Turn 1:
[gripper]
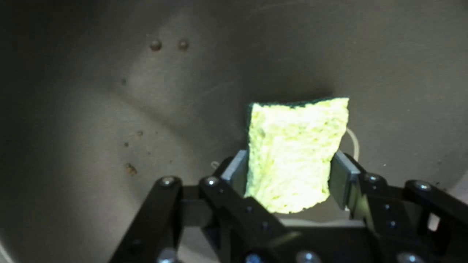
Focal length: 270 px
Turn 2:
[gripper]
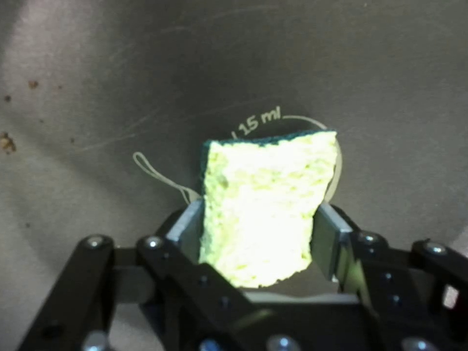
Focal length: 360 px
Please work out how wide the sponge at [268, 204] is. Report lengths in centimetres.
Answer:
Approx. 4.6 centimetres.
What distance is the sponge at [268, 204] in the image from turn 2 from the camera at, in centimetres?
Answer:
Approx. 14.1 centimetres.
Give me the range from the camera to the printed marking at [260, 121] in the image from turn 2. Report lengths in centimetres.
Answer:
Approx. 14.7 centimetres.
